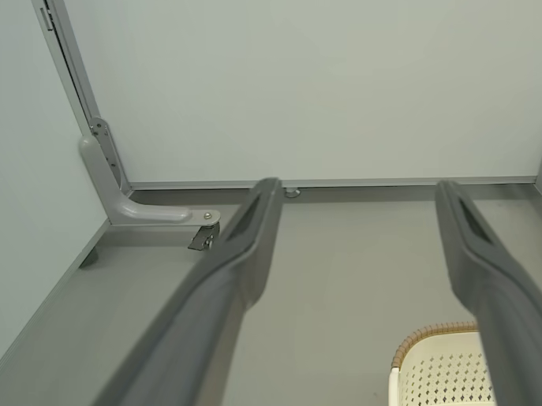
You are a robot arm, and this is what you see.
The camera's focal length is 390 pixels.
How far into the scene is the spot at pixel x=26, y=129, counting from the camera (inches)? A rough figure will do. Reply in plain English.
The spot at pixel x=26, y=129 lies at roughly 26 in from the camera.

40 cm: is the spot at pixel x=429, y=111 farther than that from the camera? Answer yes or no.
Yes

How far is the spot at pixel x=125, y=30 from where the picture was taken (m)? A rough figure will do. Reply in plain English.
The spot at pixel x=125, y=30 lies at roughly 0.79 m from the camera.

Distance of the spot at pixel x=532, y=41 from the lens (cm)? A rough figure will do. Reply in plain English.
From the lens, the spot at pixel x=532, y=41 is about 67 cm away.

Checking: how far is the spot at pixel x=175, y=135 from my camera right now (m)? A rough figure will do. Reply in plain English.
From the lens, the spot at pixel x=175, y=135 is about 0.90 m away.

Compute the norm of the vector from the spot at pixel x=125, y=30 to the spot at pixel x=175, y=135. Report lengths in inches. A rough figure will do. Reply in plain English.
Measured in 3D, the distance from the spot at pixel x=125, y=30 to the spot at pixel x=175, y=135 is 9 in.

